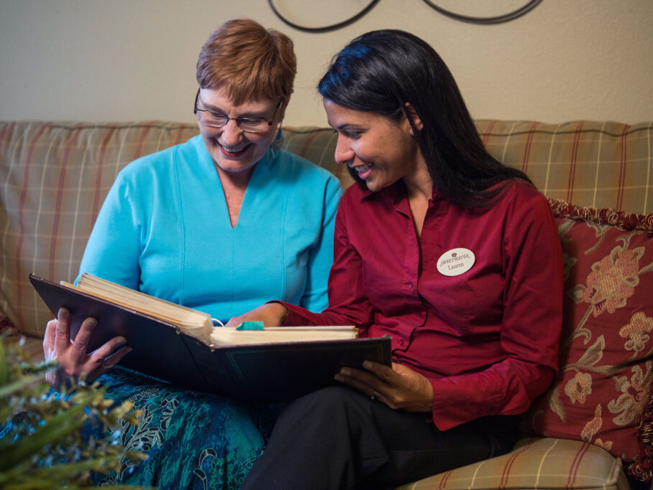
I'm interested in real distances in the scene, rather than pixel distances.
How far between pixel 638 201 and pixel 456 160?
480mm

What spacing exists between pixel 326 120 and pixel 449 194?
3.08ft

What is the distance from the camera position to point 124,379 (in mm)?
1430

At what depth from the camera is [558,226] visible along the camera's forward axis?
1.45m

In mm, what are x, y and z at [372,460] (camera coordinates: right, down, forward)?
(81, 383, 1162)

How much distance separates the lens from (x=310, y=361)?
3.55 feet

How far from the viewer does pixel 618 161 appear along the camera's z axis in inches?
61.3

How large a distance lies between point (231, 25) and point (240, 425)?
88cm

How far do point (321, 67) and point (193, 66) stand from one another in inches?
19.3

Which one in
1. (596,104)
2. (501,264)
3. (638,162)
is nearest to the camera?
(501,264)

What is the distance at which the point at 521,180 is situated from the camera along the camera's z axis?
1363 millimetres

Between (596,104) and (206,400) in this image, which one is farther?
(596,104)

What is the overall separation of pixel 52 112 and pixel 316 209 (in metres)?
1.35

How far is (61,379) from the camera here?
51.1 inches

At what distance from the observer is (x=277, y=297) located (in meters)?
1.61

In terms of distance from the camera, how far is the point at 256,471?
110 cm

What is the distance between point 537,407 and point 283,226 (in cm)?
72

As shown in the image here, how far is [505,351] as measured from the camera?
4.30 ft

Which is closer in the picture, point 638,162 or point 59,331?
point 59,331

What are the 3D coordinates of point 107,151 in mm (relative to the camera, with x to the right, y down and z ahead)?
(-672, -287, 2025)

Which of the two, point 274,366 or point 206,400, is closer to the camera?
point 274,366

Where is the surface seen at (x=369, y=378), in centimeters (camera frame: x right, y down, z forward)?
(8, 23, 114)

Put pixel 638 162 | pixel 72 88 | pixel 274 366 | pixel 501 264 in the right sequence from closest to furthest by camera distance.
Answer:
pixel 274 366 < pixel 501 264 < pixel 638 162 < pixel 72 88
